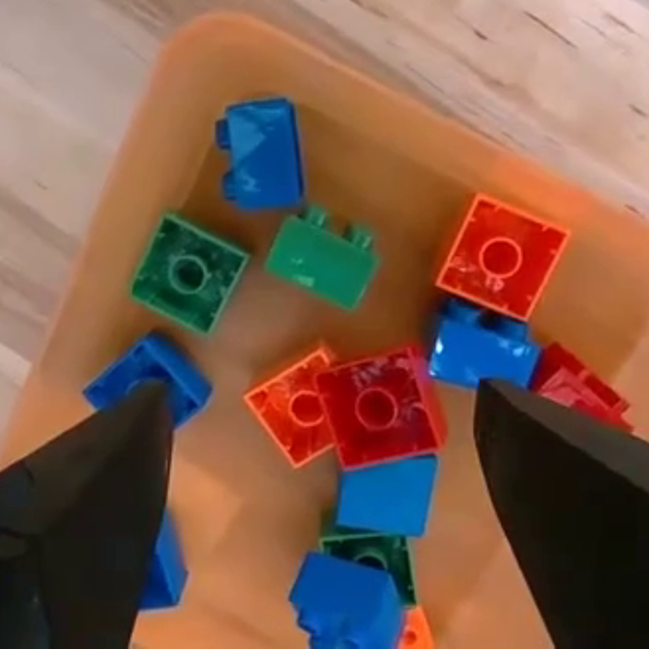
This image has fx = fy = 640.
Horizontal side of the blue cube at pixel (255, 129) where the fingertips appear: right
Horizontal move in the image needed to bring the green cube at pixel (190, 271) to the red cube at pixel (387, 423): right.
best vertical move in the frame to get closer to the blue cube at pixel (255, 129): up
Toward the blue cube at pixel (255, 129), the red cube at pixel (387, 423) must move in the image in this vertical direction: up.
